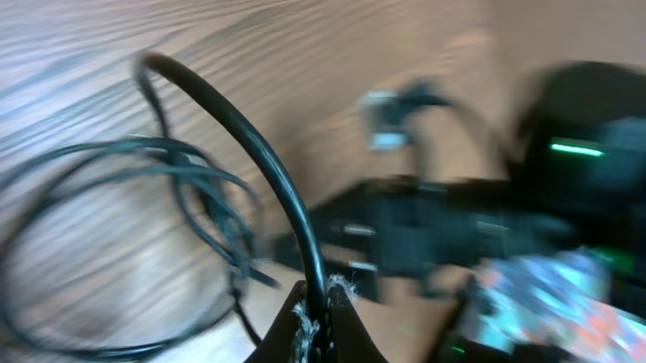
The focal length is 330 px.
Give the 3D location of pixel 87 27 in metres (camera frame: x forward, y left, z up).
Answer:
(0.208, 0.151, 0.099)

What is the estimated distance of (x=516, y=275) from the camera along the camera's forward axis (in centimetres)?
97.9

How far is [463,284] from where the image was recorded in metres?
0.552

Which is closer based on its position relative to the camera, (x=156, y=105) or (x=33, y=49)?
(x=33, y=49)

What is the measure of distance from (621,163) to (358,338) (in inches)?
6.68

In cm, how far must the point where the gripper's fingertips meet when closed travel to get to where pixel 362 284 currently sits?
10.5

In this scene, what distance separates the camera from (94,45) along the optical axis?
210 mm

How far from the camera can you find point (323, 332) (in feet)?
0.258

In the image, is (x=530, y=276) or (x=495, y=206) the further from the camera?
(x=530, y=276)

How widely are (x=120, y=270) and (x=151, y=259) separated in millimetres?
20

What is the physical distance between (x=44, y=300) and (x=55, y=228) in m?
0.042

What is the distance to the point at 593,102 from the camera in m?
0.153

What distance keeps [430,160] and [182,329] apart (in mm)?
396

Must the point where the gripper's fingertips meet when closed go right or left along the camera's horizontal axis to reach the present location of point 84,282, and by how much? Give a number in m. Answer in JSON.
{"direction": "left", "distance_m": 0.147}

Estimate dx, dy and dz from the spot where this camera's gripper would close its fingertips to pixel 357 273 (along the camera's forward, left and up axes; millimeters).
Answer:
(101, -21, -21)

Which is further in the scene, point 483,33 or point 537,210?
point 483,33

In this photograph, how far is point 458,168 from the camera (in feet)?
1.837

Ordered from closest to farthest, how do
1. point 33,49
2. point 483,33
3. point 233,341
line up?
point 33,49 < point 233,341 < point 483,33

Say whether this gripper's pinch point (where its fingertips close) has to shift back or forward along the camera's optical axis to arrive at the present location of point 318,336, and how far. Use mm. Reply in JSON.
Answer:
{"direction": "back", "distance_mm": 17}

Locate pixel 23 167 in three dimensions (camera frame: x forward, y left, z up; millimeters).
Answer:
(184, 170, 8)

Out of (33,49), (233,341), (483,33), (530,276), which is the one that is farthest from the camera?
(530,276)

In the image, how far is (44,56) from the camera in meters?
0.193

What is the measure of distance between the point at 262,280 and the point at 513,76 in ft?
2.419

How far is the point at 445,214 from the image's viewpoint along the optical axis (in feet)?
0.665

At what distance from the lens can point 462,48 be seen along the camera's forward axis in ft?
1.955

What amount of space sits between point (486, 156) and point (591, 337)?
693mm

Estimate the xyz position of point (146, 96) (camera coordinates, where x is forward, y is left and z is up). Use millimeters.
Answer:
(230, 125, 61)
